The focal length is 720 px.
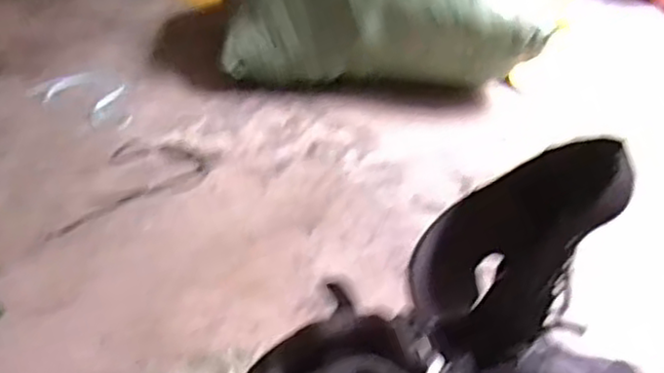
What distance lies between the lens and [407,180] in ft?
5.06

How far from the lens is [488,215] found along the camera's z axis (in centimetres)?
69.1

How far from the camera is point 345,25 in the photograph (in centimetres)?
171.4

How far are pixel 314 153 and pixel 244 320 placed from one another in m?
0.52

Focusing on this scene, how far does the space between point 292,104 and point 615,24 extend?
1.21 meters

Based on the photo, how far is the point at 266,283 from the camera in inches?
48.40

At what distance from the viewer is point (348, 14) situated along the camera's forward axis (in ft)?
5.55

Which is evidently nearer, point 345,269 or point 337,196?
point 345,269

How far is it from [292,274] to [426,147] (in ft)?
1.69

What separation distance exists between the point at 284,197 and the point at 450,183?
0.37 meters

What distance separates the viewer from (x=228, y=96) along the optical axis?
1.79 m

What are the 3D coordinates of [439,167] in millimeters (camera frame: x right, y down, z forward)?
(242, -43, 1583)

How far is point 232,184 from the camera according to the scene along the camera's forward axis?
1.45 meters

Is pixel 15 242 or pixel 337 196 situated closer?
pixel 15 242

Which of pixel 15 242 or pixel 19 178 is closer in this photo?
pixel 15 242

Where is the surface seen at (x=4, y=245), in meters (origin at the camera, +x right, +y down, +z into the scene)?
(-0.571, 0.106, 1.311)

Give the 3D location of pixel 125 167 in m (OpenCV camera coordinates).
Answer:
(-0.428, -0.039, 1.545)

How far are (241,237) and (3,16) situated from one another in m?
1.36

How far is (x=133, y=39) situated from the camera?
226.4 centimetres

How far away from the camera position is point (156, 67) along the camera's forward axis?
6.008ft

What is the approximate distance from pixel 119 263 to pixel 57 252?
11.2 cm
